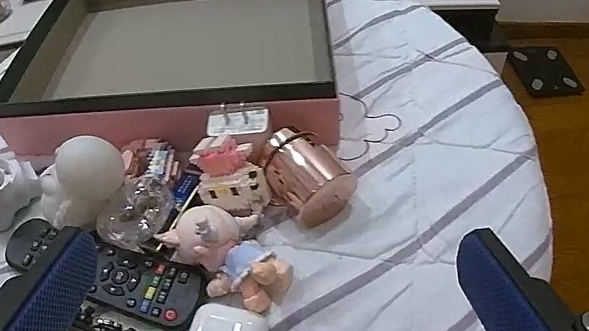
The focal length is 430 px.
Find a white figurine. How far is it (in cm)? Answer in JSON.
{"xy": [82, 180], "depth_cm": 24.9}
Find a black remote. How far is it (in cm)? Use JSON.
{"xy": [141, 281], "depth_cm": 24.1}
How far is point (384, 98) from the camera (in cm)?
34.2
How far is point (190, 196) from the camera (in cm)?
28.0
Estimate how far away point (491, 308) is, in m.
0.085
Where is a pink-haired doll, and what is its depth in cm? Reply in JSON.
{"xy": [227, 249], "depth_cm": 24.3}
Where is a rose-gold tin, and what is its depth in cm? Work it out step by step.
Pixel: (310, 182)
Opposite edges: (271, 137), (339, 213)
Size in the image = sqrt((339 - 271)^2 + (213 - 137)^2) = 102 px
Real size ≈ 6.5 cm
Depth = focal length * real size / size in the image = 430 * 6.5 / 102 = 27.4 cm
